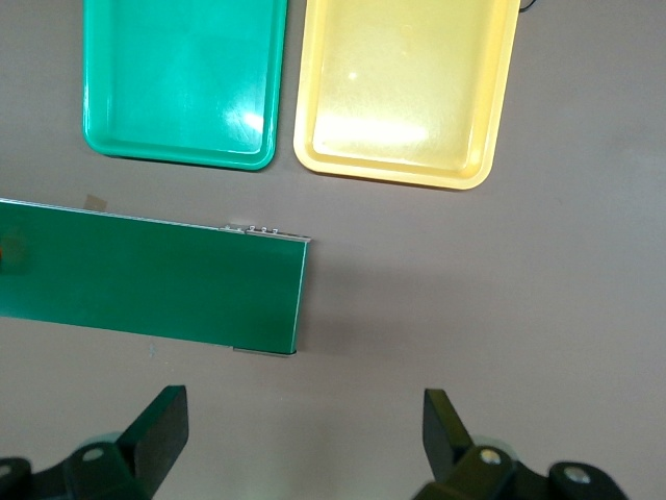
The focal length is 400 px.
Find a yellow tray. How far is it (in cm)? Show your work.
Location: (401, 93)
Opposite edges: (301, 75), (503, 96)
Size in pixels = sqrt((503 - 301)^2 + (96 - 75)^2) = 203 px
True size ≈ 26.4 cm
Distance from the camera = focal length * true size / size in pixels = 400 * 26.4 / 203 = 52.0 cm
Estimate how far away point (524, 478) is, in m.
0.101
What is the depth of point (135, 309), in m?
0.513
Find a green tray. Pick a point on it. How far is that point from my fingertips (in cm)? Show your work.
Where the fingertips would meet: pixel (309, 398), depth ≈ 16.4 cm
Green tray: pixel (181, 73), depth ≈ 53.4 cm
Ahead = object depth - fingertip depth = 53.4 - 16.4 = 37.0 cm
Right of the fingertips ≈ -19.5 cm
Down from the fingertips ≈ -29.8 cm
Distance = sqrt(ahead^2 + right^2 + down^2) = sqrt(37.0^2 + (-19.5)^2 + (-29.8)^2) = 51.4 cm
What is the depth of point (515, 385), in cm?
61.0
